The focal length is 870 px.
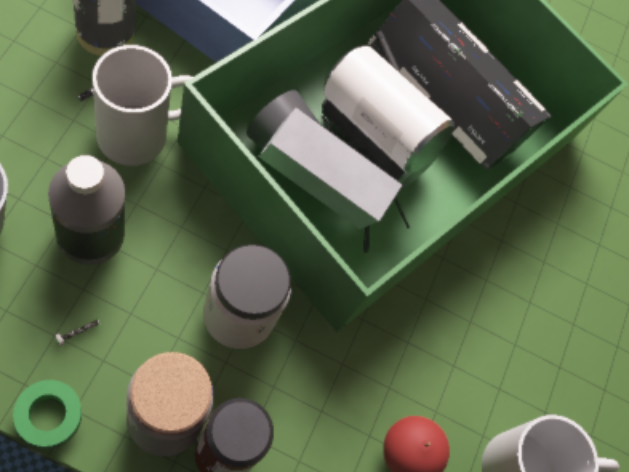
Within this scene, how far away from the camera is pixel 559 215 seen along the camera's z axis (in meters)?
0.97

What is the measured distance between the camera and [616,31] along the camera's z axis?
3.579 ft

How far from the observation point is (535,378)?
89.8 cm

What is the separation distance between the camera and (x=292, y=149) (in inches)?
31.38

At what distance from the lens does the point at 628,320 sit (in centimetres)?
94.3

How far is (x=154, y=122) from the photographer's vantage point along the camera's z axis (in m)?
0.83

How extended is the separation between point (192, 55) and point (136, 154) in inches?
5.97

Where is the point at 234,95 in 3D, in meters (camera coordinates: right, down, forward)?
(-0.084, -0.147, 0.906)

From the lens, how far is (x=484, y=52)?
953 millimetres

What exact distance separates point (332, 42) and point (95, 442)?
49.8 centimetres

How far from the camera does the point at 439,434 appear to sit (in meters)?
0.80

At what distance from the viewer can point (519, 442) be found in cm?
77.8

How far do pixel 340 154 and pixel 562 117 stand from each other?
335 millimetres

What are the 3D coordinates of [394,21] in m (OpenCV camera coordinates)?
(0.087, -0.232, 0.937)

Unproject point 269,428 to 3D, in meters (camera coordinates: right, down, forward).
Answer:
(-0.035, 0.151, 0.692)
